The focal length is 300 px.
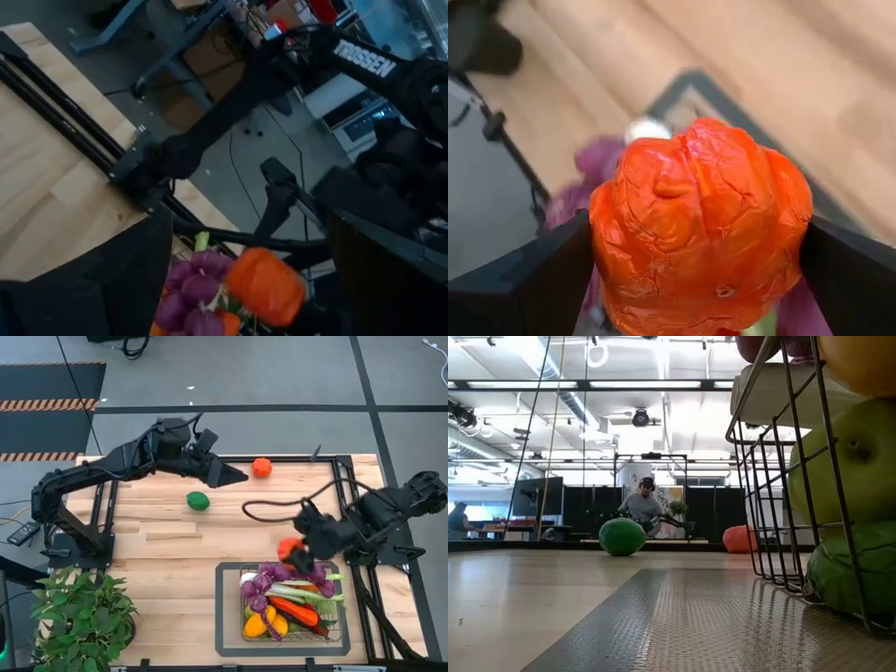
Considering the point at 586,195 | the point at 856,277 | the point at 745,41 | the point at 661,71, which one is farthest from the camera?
the point at 661,71

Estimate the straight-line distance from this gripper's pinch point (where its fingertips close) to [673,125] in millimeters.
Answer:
339

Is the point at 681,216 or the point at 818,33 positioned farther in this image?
the point at 818,33

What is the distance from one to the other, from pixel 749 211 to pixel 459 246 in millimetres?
2129

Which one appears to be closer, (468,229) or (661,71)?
(661,71)

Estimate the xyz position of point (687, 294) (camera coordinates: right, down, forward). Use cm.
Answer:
(0.5, 3.8, 9.1)

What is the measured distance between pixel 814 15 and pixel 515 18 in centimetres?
50.8

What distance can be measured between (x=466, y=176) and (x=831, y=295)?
206.0 centimetres

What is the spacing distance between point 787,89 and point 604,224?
35.8 centimetres

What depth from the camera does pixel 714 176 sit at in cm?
8.6

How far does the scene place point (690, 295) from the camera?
0.092 metres

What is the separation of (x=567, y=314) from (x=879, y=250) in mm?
82

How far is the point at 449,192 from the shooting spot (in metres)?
1.786

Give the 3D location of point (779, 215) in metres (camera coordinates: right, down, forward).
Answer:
(0.032, 0.014, 0.090)

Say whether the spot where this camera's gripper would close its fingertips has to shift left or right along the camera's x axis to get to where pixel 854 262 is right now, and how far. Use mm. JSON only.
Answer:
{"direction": "right", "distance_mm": 36}

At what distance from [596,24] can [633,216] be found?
1.610 ft

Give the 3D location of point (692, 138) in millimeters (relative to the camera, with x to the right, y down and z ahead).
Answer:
(6, -9, 94)

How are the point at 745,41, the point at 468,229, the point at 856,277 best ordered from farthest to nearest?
the point at 468,229 > the point at 745,41 > the point at 856,277

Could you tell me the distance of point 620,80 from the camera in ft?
1.547

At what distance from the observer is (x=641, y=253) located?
85mm

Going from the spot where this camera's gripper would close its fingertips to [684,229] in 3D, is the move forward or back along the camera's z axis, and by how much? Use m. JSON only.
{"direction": "back", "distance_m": 0.027}

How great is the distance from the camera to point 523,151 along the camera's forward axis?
536mm

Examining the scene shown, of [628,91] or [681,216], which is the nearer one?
[681,216]

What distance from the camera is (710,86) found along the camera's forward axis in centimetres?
42.2

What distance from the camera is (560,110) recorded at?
0.511 metres

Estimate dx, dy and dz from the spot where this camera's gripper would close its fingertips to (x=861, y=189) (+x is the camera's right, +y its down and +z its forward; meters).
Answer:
(0.212, 0.005, 0.243)

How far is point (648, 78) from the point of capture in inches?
17.93
